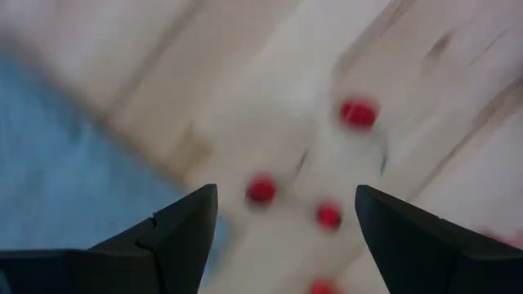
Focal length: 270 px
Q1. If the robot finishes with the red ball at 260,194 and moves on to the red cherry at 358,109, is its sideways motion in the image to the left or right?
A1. right

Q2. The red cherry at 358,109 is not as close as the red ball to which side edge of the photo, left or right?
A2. left

